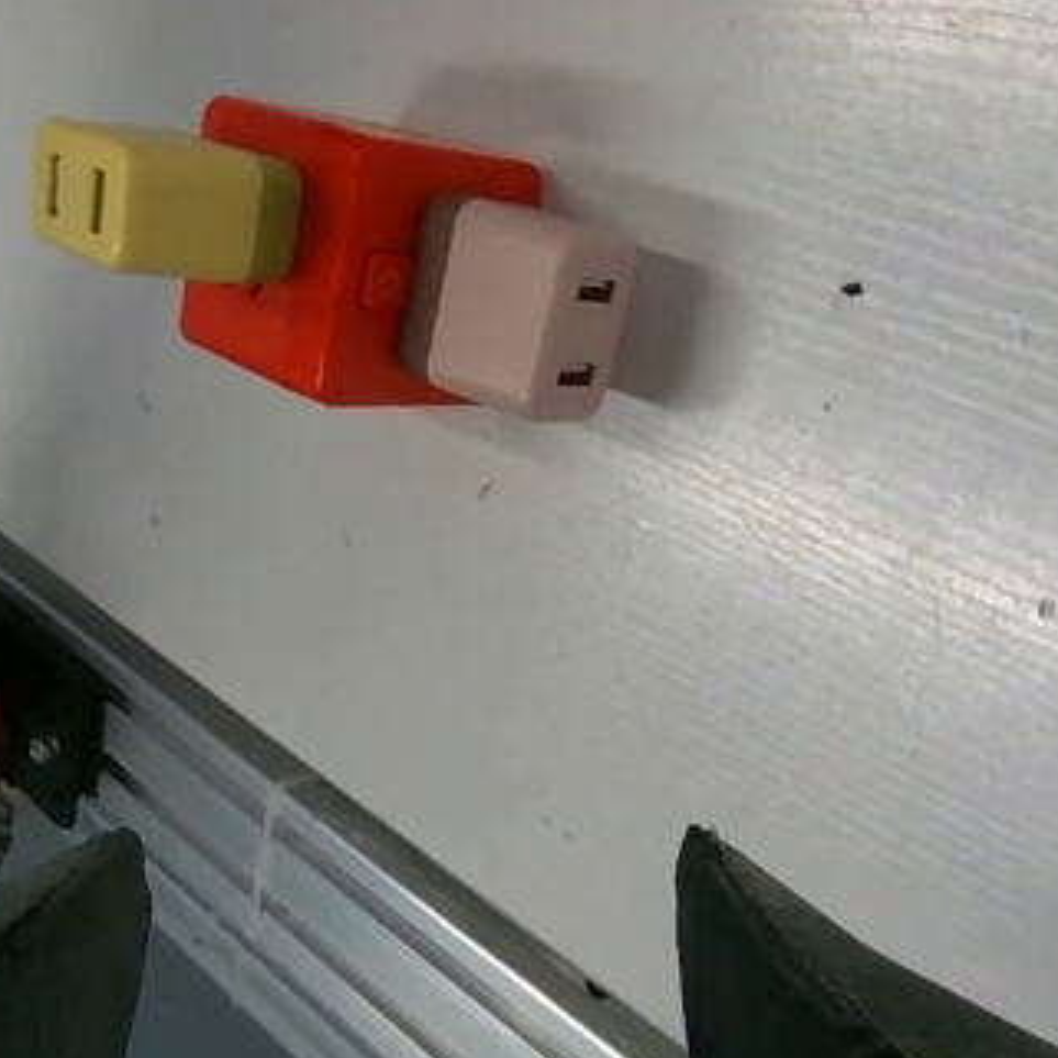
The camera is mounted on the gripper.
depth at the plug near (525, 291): 268 mm.
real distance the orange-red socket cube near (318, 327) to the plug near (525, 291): 49 mm.
